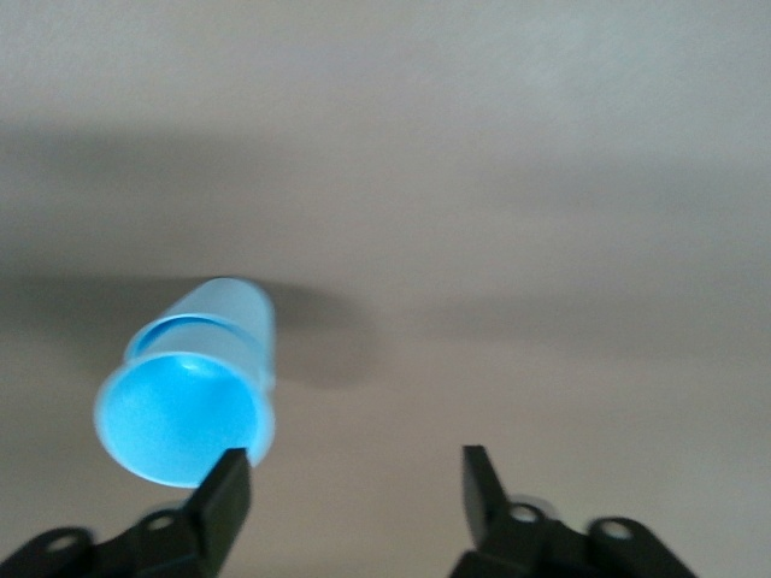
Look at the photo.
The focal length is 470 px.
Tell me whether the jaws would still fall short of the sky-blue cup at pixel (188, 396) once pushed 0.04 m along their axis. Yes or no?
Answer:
Yes.
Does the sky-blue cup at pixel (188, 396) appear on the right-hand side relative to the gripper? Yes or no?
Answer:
No.
